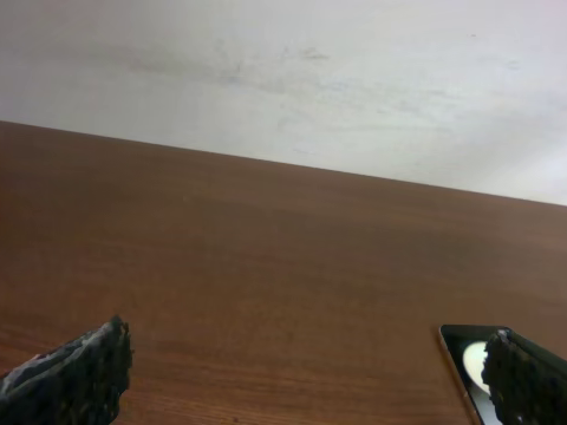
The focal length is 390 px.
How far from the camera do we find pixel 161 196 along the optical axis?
0.51m

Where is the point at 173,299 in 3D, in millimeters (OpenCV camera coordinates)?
(-97, 77, 348)

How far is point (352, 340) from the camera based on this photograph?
0.32m

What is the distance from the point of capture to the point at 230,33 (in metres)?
0.55

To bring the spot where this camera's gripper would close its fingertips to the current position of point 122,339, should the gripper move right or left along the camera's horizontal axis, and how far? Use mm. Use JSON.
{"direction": "left", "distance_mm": 46}

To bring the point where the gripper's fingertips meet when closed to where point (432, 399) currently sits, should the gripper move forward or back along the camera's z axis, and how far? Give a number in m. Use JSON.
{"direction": "forward", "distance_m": 0.179}

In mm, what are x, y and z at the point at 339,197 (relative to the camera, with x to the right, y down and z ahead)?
(81, -21, 546)

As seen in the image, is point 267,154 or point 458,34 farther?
point 267,154

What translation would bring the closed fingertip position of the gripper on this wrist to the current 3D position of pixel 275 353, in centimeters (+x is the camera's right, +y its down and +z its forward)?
(-1.3, 7.8, 20.9)

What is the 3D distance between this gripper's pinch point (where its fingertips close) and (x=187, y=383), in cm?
21.6

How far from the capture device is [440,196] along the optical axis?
0.58 m

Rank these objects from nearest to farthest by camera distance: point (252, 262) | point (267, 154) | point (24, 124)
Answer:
point (252, 262) < point (267, 154) < point (24, 124)

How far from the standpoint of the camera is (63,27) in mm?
593

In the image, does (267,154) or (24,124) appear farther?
(24,124)

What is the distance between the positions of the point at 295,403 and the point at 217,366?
65mm

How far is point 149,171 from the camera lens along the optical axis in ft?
1.86

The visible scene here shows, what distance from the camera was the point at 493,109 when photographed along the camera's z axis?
0.54 meters

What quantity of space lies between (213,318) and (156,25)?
44.6 cm

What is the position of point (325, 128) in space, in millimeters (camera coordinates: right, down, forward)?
(66, -132, 596)

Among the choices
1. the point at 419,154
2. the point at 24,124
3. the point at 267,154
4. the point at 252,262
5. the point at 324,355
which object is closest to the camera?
the point at 324,355

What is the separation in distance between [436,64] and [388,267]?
12.20 inches

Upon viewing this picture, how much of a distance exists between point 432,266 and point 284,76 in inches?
13.59

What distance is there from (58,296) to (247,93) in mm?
380

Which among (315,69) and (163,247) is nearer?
(163,247)

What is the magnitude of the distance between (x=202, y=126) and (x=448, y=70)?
1.256ft

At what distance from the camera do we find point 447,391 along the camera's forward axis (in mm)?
281

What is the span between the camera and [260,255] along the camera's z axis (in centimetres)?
41.4
